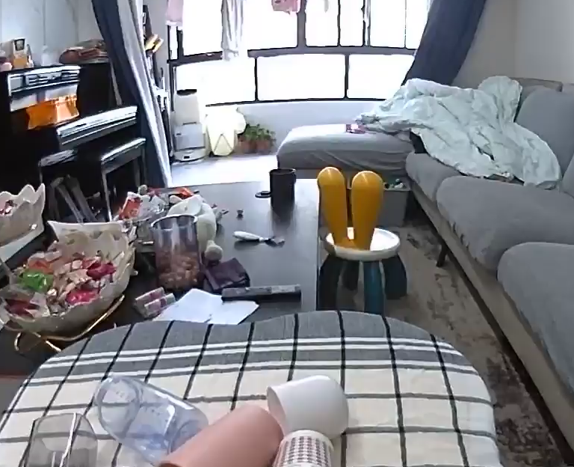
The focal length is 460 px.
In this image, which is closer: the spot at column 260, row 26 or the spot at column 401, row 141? the spot at column 401, row 141
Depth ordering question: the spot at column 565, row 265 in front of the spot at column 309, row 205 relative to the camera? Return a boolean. true
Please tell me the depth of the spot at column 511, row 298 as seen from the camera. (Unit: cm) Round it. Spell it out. one hundred six centimetres
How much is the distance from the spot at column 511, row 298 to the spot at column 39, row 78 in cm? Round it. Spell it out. two hundred seventy-five centimetres
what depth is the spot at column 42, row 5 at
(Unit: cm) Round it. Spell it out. two hundred seventy-three centimetres
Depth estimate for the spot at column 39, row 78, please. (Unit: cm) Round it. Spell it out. two hundred forty-three centimetres
